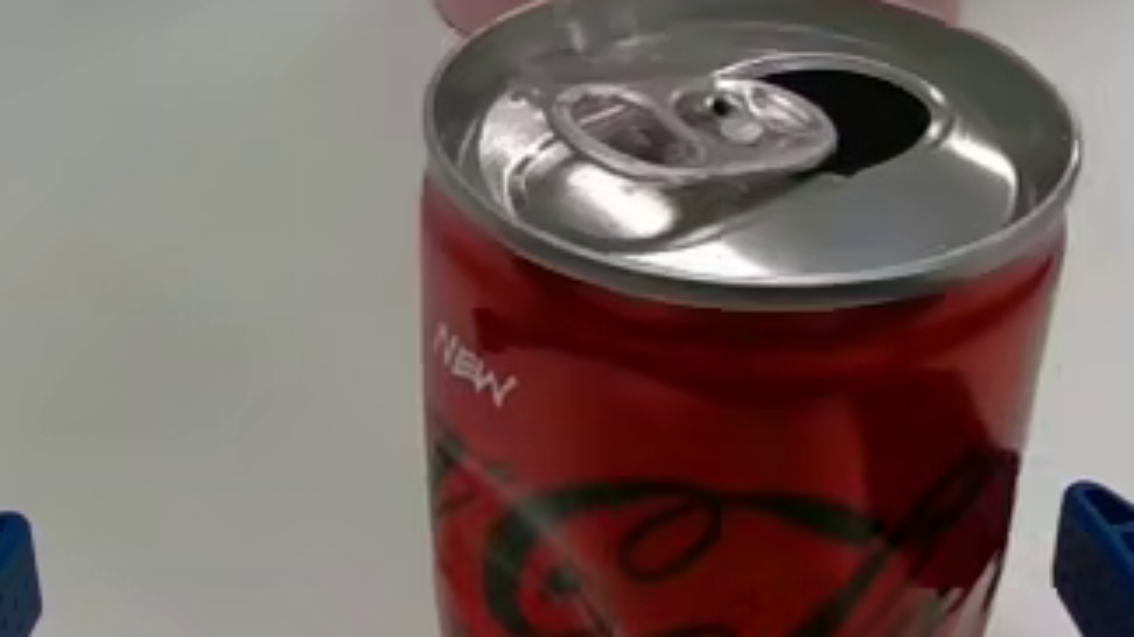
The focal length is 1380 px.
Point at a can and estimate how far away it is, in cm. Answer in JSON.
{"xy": [729, 386], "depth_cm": 9.3}
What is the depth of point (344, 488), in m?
0.218
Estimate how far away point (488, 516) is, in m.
0.113
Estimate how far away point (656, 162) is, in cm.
10.5
